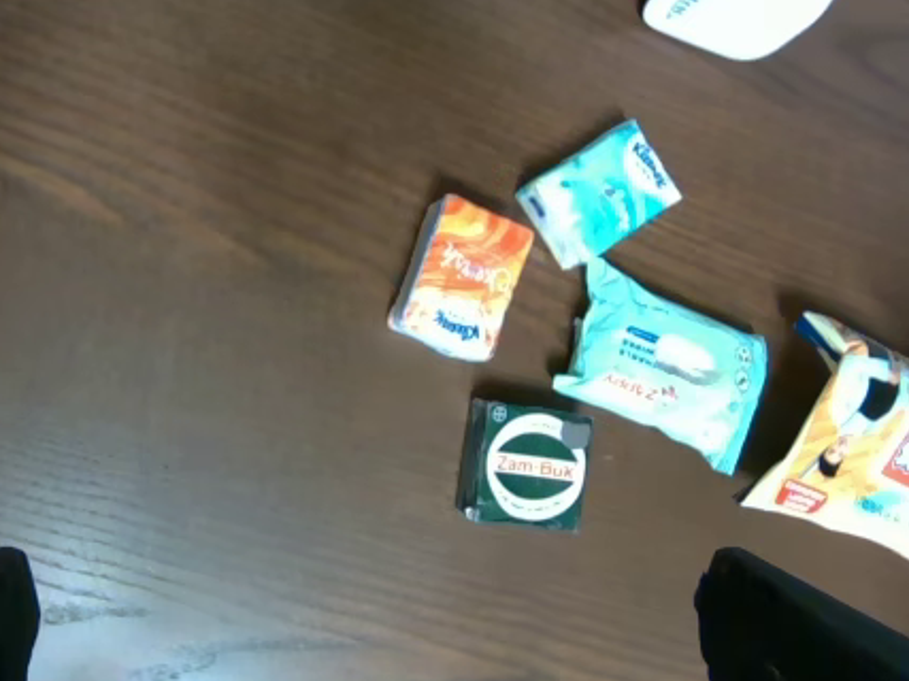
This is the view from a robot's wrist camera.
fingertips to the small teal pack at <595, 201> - 319 millimeters
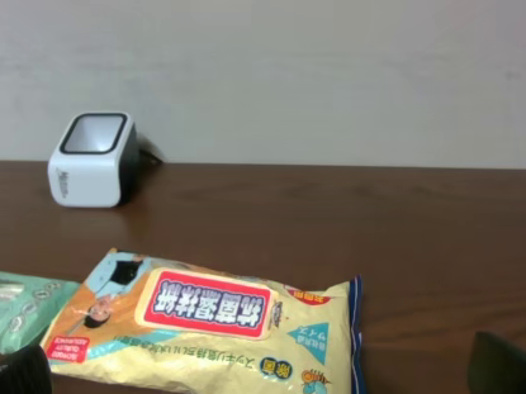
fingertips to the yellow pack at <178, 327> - 183 millimeters
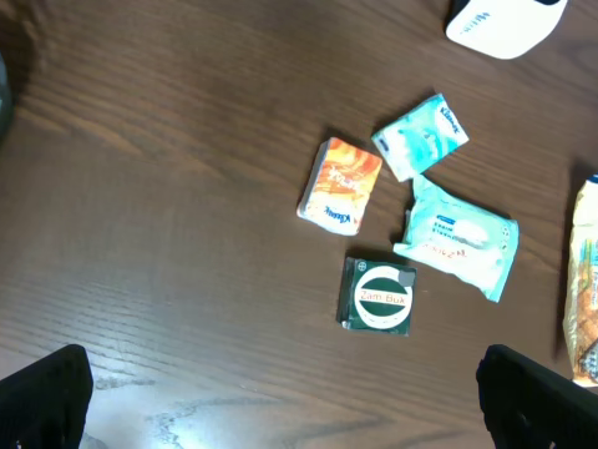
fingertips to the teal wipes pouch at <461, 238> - 322 millimeters
